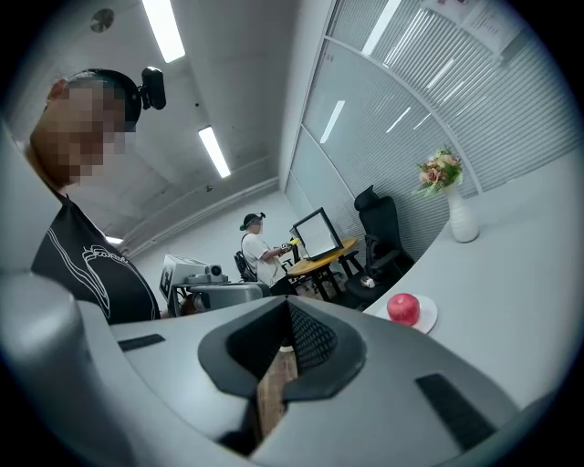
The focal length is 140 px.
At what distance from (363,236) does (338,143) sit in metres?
1.161

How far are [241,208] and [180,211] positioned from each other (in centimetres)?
203.0

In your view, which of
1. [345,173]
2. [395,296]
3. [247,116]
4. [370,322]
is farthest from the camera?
[247,116]

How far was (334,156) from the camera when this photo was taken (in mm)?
1486

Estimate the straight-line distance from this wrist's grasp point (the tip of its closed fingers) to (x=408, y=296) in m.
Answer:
0.300

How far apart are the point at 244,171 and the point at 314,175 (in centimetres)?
249.2

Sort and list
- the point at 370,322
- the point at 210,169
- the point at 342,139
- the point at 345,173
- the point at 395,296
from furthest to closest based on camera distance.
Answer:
1. the point at 210,169
2. the point at 345,173
3. the point at 342,139
4. the point at 395,296
5. the point at 370,322

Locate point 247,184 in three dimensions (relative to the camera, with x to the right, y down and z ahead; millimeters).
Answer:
(-1357, -1453, 4126)

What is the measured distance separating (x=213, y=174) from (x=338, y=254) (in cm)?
393.7

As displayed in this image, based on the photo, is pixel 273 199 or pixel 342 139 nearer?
pixel 342 139

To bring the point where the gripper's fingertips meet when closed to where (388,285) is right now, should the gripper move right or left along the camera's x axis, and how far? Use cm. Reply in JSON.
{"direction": "right", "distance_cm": 70.8}

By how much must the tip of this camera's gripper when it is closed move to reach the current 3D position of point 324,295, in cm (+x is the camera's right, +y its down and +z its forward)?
(44.2, 79.5, 156.0)

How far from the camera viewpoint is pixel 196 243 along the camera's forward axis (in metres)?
3.583

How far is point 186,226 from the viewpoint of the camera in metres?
3.335

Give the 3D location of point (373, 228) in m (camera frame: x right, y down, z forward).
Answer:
(0.803, -0.022, 1.222)

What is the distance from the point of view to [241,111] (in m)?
2.150

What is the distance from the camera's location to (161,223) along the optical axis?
3504 millimetres

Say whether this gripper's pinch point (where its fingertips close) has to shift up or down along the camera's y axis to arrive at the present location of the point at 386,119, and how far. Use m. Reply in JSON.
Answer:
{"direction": "up", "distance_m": 0.884}

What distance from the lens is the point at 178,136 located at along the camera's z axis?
1976mm

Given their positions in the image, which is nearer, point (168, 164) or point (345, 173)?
point (345, 173)

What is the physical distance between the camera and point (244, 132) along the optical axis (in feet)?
8.801

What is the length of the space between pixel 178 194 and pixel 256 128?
2.975 m

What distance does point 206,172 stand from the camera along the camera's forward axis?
333.0 centimetres

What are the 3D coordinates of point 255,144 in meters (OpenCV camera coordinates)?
(-0.920, -2.221, 3.160)

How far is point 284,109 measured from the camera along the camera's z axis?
1.760 m

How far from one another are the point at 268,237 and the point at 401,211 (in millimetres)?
3182

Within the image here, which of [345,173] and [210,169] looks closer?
[345,173]
